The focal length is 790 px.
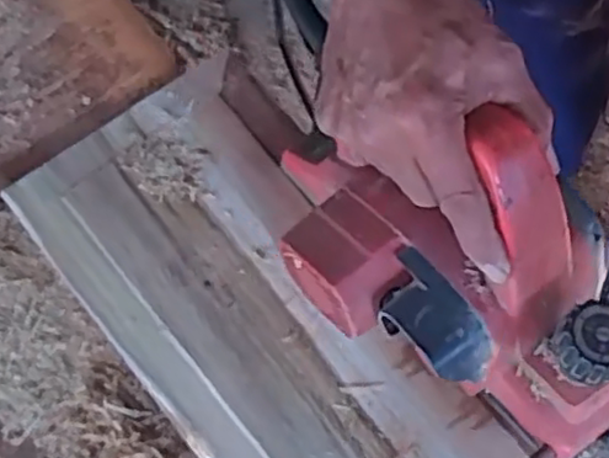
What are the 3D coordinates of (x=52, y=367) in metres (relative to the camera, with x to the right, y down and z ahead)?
(-0.159, 0.091, 0.527)

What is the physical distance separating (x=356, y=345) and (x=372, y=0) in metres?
0.201

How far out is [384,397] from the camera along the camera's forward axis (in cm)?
46.0

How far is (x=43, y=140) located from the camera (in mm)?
595

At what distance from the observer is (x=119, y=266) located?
0.516m

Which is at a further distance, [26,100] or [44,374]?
[26,100]

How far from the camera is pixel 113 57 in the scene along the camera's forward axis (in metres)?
0.611

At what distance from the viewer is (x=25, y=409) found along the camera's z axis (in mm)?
519

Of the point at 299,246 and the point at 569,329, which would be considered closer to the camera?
the point at 569,329

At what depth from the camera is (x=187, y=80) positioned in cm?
58.0

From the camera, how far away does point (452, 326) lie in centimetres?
39.3

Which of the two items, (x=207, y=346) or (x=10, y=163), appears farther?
(x=10, y=163)

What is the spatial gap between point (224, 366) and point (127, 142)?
170mm

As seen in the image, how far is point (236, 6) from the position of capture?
1.336 meters

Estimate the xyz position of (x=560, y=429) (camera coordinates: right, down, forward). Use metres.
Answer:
(0.141, 0.110, 0.411)

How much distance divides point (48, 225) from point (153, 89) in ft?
0.402

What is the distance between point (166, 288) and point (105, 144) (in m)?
0.116

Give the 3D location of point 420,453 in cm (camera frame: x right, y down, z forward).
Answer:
(6.8, 13.2, 44.8)

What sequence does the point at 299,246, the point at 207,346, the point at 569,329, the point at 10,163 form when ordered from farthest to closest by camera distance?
the point at 10,163
the point at 207,346
the point at 299,246
the point at 569,329

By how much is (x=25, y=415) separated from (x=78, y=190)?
0.484ft

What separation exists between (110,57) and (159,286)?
19.2 centimetres

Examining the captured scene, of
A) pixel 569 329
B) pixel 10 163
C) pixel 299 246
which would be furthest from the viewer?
pixel 10 163

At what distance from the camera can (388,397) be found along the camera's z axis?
1.509ft
